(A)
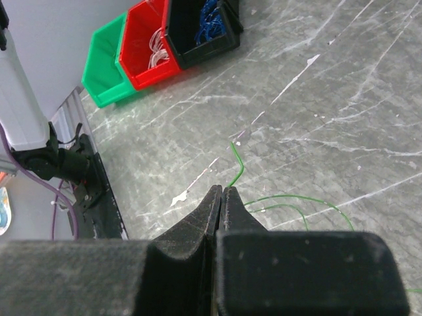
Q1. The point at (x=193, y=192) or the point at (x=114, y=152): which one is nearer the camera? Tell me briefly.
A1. the point at (x=193, y=192)

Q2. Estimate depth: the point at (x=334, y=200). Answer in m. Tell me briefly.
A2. 0.327 meters from the camera.

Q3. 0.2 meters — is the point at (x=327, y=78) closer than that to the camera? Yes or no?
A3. No

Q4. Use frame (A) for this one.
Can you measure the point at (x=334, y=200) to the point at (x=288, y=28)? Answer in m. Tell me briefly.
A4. Around 0.291 meters, point to point.

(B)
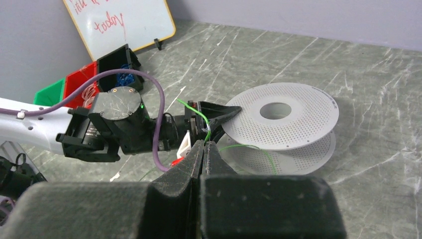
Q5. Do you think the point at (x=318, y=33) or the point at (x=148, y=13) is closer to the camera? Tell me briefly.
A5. The point at (x=318, y=33) is nearer the lens.

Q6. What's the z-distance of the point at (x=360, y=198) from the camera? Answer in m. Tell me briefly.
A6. I'd say 0.355 meters.

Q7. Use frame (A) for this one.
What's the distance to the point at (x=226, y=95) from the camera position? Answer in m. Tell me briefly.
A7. Approximately 0.487 meters.

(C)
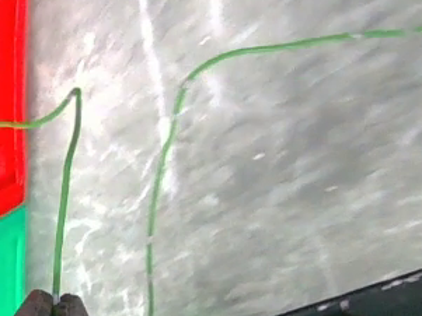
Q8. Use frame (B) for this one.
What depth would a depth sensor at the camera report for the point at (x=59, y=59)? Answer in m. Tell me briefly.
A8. The depth is 0.808 meters.

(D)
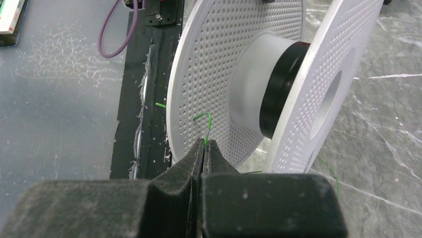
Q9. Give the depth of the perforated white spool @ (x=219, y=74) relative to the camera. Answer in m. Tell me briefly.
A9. Its depth is about 0.149 meters.

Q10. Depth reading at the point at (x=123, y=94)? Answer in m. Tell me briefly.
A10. 0.434 meters or so.

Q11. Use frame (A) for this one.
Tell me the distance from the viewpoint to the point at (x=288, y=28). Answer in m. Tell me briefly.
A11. Roughly 0.453 meters.

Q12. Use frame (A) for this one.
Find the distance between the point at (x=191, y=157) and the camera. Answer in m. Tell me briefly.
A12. It's roughly 0.487 meters from the lens.

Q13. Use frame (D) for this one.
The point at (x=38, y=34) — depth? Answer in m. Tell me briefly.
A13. The point at (x=38, y=34) sits about 0.535 meters away.

